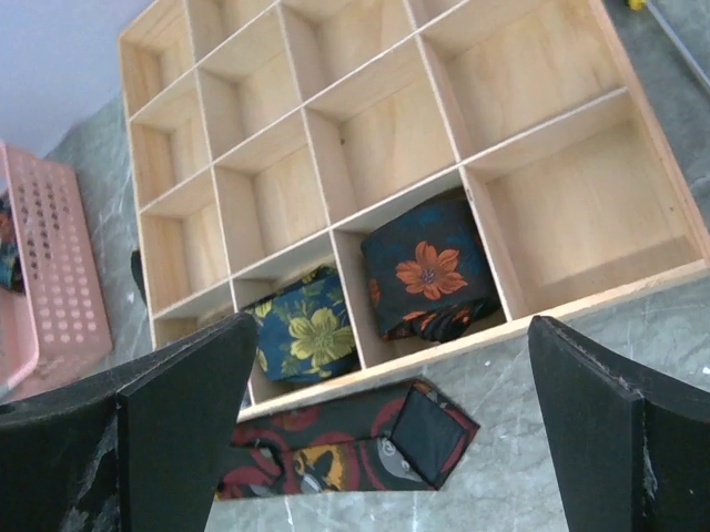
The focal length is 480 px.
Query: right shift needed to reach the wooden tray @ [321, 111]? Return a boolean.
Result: False
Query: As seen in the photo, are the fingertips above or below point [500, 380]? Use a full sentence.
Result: In the photo, the fingertips are above point [500, 380].
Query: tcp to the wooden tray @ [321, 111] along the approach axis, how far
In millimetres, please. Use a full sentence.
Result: Looking down the gripper's axis, the fingertips are behind the wooden tray @ [321, 111] by 274 millimetres.
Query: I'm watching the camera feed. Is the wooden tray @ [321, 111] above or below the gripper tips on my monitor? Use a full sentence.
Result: In the photo, the wooden tray @ [321, 111] is above the gripper tips.
